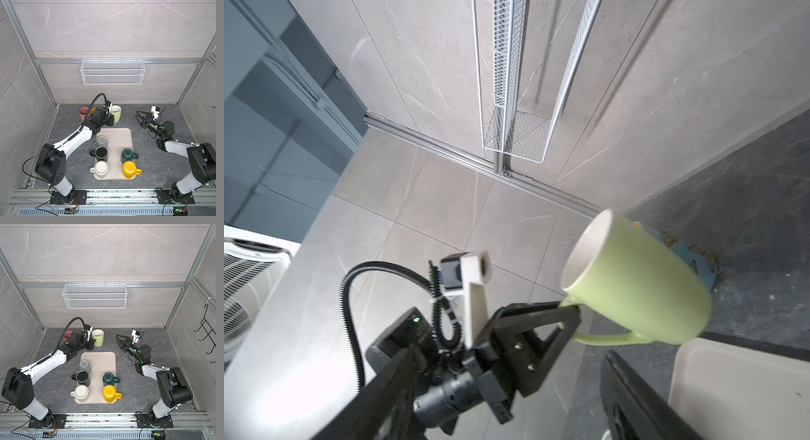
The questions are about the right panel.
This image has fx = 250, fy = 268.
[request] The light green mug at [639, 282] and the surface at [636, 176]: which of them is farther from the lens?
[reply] The surface at [636, 176]
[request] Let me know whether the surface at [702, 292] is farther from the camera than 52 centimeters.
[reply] No
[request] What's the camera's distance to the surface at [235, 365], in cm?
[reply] 66.6 centimeters
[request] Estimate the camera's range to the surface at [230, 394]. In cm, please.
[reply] 64.9 centimeters
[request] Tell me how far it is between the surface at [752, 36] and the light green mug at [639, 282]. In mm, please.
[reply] 335 millimeters
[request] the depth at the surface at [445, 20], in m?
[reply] 0.432 meters
